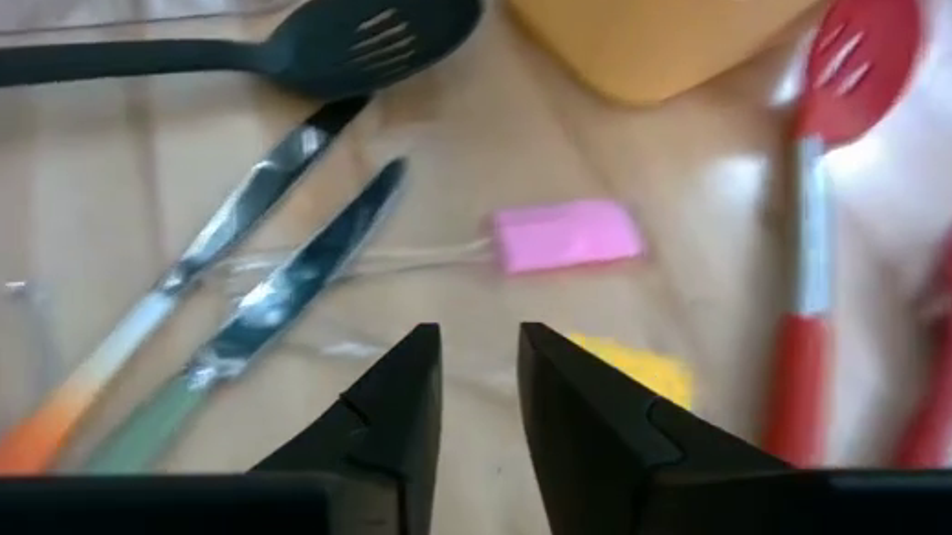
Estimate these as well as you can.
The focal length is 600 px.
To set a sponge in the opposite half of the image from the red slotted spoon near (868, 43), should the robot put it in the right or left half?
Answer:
Left
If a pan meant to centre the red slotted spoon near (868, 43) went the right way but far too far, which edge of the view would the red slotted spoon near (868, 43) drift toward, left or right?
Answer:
Left
